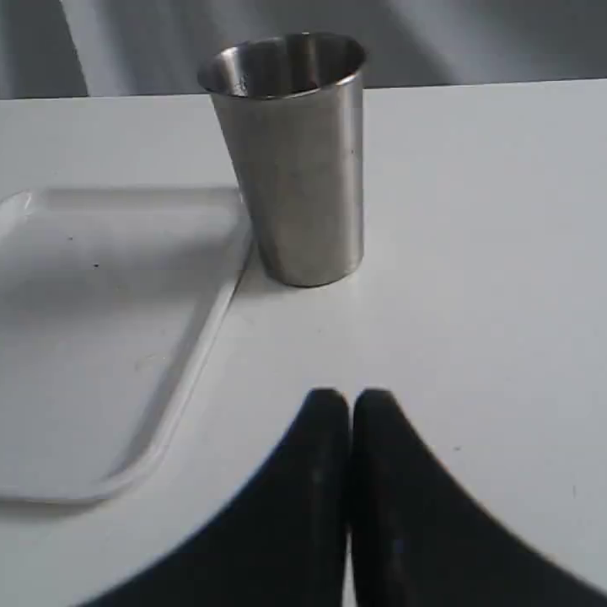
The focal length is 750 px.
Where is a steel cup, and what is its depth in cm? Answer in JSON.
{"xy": [297, 159], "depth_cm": 38.3}
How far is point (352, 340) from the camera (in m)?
0.395
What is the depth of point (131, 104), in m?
0.689
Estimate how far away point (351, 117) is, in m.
0.385
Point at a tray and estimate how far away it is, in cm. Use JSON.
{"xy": [30, 337], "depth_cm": 42.1}
